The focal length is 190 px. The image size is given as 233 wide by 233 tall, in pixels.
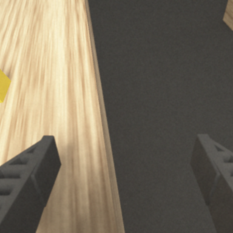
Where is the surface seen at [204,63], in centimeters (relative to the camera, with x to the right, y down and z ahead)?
(52.1, -31.6, 112.2)

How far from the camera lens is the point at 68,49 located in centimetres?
18.2

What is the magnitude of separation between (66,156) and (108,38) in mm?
1438

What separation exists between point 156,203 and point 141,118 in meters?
0.409

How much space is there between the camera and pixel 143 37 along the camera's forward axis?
1363mm

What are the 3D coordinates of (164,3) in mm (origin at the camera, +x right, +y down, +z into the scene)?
(393, -922, 1556)

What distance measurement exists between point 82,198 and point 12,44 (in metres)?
0.178

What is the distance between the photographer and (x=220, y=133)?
868 millimetres

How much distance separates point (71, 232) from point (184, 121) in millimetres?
914

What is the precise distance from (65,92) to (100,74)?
1.108 meters

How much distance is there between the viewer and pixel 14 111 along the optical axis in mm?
150

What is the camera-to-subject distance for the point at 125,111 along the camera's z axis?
1.039 meters

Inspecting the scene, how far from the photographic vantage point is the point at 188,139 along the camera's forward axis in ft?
2.899

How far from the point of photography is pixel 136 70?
1196mm

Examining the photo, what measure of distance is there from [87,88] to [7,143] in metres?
0.066

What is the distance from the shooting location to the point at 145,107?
1.028 m

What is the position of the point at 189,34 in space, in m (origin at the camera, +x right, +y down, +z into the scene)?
(0.496, -0.554, 1.287)

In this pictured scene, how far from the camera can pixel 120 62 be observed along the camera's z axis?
4.132ft
